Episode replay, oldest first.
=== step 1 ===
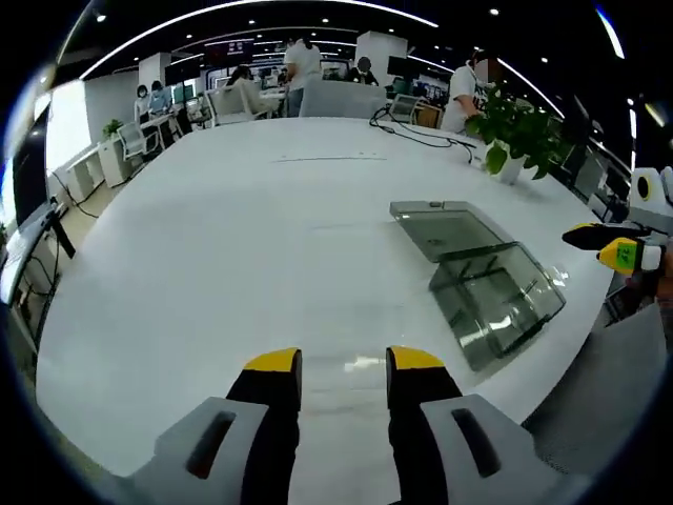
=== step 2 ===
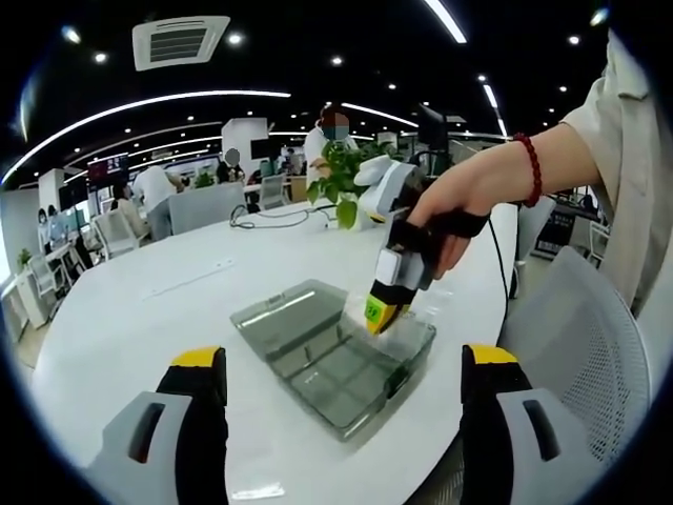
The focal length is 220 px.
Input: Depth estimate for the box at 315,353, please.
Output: ~25.5 cm.
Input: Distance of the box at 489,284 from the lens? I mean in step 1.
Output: ~23.8 cm.
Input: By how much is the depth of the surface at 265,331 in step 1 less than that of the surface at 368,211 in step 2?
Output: 6.6 cm.
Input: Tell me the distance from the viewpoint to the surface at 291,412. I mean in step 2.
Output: ~18.1 cm.
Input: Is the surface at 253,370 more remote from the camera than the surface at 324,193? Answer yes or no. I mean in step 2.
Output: No.
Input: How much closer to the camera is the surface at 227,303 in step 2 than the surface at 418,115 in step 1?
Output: 323.1 cm.
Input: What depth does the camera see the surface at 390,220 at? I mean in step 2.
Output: ~20.4 cm.
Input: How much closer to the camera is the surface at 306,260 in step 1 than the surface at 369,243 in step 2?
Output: 38.7 cm.
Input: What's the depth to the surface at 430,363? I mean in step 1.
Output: ~8.0 cm.
